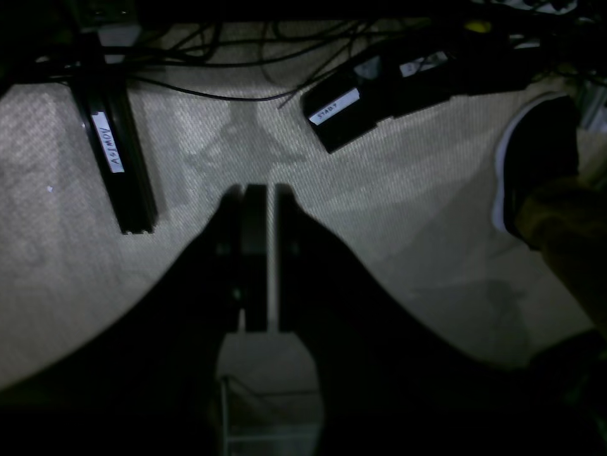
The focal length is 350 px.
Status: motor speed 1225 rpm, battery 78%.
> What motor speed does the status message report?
1225 rpm
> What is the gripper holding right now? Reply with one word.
Nothing
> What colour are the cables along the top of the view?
Black
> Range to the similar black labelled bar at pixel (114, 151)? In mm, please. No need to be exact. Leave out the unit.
520
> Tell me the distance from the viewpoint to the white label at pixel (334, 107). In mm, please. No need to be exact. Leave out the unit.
556
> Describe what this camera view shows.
A dim view looks down on a pale, textured surface with dark gripper parts in the lower middle. Black objects with white labels lie near the top, along with a tangle of dark cables. Part of a person's leg and a dark shoe with a pale sole edge can be seen on the right.
